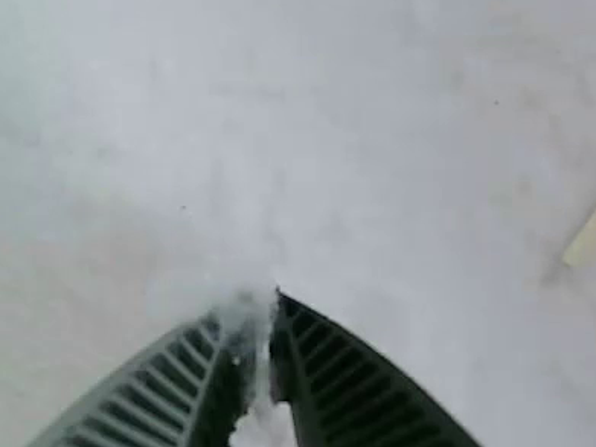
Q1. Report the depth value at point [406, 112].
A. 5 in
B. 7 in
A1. B. 7 in

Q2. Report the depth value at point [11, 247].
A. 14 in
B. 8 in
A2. B. 8 in

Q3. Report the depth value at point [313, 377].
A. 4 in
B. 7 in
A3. A. 4 in

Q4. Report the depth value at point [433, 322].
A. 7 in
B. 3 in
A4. A. 7 in

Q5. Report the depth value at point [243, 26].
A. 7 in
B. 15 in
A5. A. 7 in

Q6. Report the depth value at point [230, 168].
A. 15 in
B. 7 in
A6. B. 7 in

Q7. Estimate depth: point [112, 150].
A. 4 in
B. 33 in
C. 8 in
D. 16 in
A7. C. 8 in

